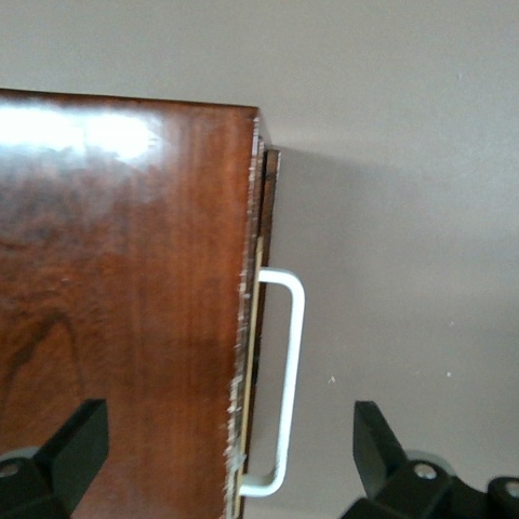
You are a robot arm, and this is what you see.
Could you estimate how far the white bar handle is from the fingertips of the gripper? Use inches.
Around 5.5 in.
